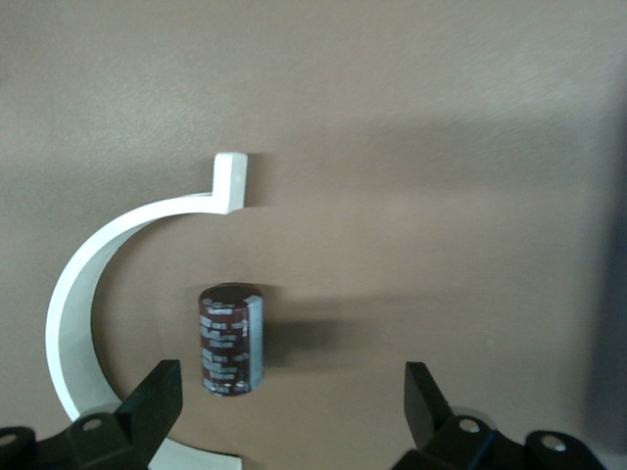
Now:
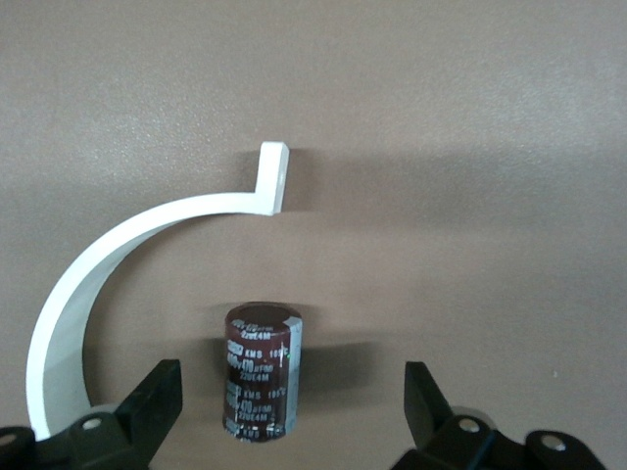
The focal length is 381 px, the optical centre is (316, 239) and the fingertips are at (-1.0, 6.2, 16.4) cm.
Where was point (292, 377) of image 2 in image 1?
[255, 344]
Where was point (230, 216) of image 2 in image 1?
[195, 215]
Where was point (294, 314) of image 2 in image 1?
[255, 293]
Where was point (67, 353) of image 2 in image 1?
[77, 327]
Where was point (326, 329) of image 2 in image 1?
[287, 304]
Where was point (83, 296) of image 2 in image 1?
[86, 281]
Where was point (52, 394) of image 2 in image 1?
[68, 358]
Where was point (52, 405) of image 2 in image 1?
[68, 367]
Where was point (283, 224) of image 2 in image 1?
[246, 218]
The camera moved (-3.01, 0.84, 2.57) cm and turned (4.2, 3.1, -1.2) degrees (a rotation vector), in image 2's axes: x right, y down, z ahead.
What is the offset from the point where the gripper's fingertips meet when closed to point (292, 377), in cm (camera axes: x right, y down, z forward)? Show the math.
In image 1: (255, 344)
Lens distortion: small
Corrected for the turn = (255, 344) rotated by (-4.2, -3.1, 1.2) degrees = (229, 374)
Shift in x = 229 − 292 = -63 px
Pixels from centre = 229 − 316 = -87 px
Depth = (focal length × move right − pixels from centre × move ahead) / shift = (381 × (-3.01) − (-87) × 2.57) / (-63) = (-1146.81 − (-223.59)) / (-63) = -923.22 / (-63) = 14.7 cm
Right of the camera = (x − centre x) × depth / focal length = (292 − 316) × 14.7 / 381 = -0.9 cm
Down from the camera = (y − centre y) × depth / focal length = (377 − 239) × 14.7 / 381 = 5.3 cm
From the fingertips = (right, down, depth) − fingertips = (-0.9, 5.3, 14.7) − (-1.0, 6.2, 16.4) = (0.1, -0.9, -1.7) cm
Between the fingers? maybe
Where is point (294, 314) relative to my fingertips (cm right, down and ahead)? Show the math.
In image 1: (255, 293)
Lens distortion: small
Corrected for the turn = (255, 293) rotated by (-4.2, -3.1, 1.2) degrees = (231, 321)
Shift in x = 231 − 294 = -63 px
Pixels from centre = 231 − 316 = -85 px
Depth = (focal length × move right − pixels from centre × move ahead) / shift = (381 × (-3.01) − (-85) × 2.57) / (-63) = (-1146.81 − (-218.45)) / (-63) = -928.36 / (-63) = 14.7 cm
Right of the camera = (x − centre x) × depth / focal length = (294 − 316) × 14.7 / 381 = -0.8 cm
Down from the camera = (y − centre y) × depth / focal length = (314 − 239) × 14.7 / 381 = 2.9 cm
From the fingertips = (right, down, depth) − fingertips = (-0.8, 2.9, 14.7) − (-1.0, 6.2, 16.4) = (0.2, -3.3, -1.7) cm
Between the fingers? no
